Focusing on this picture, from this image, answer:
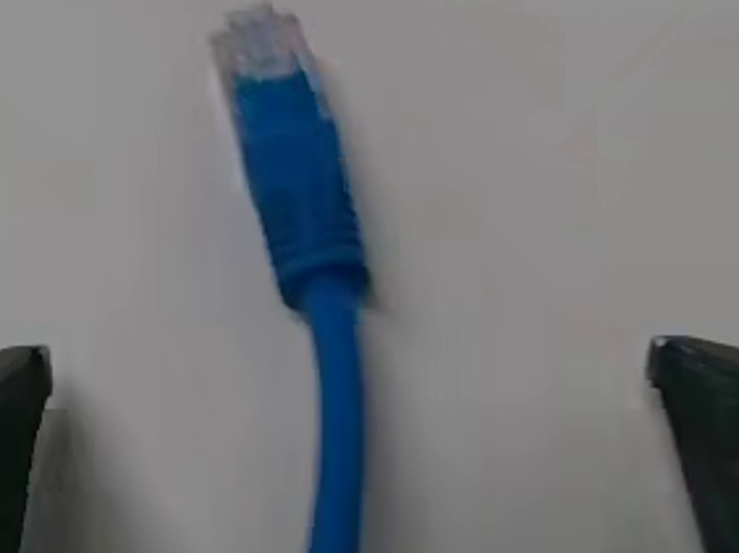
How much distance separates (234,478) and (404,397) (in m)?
0.021

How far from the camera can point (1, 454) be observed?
8.3 centimetres

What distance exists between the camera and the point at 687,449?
9.8cm

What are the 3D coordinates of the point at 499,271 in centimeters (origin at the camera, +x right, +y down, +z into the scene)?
(1.5, -0.1, 12.3)

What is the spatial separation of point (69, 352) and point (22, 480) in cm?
2.6

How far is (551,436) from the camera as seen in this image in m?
0.111

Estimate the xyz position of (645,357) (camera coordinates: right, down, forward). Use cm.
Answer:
(2.9, 0.9, 11.3)

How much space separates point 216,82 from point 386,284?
0.123ft

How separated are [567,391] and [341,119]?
4.5cm

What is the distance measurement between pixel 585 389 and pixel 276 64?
0.182 ft

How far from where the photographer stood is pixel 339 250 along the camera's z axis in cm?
11.5

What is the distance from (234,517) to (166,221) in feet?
0.127

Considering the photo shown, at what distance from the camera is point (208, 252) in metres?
0.122

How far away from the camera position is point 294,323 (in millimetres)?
117

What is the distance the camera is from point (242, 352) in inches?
4.52

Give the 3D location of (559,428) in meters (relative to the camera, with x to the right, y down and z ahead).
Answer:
(0.020, 0.016, 0.112)

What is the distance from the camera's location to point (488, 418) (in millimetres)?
112

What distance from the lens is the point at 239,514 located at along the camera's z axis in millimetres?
104
